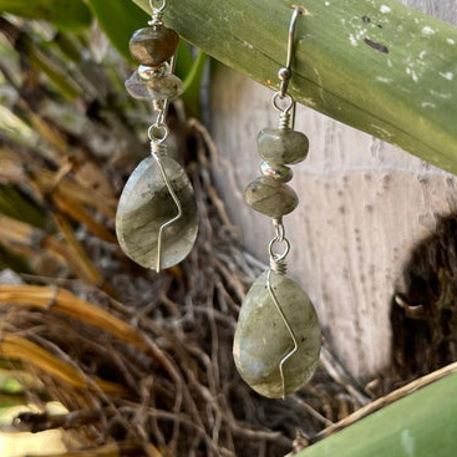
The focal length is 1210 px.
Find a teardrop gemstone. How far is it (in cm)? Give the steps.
Location: (277, 338)
Edges: (275, 397), (278, 274)
Size in the image = √((278 - 275)² + (397 - 274)²) = 123 px
Physical size ≈ 1.6 cm
Depth = focal length · physical size / size in the image = 1210 · 1.6 / 123 = 15.7 cm
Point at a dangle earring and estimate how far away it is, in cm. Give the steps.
Location: (278, 295)
Edges: (274, 396), (296, 8)
Size in the image = √((296 - 274)² + (396 - 8)²) = 389 px
Physical size ≈ 5.2 cm
Depth = focal length · physical size / size in the image = 1210 · 5.2 / 389 = 16.2 cm
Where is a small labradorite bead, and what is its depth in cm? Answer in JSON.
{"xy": [155, 87], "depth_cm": 17.0}
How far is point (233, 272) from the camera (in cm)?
21.6
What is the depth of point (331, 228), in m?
0.202
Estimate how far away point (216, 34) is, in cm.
15.6
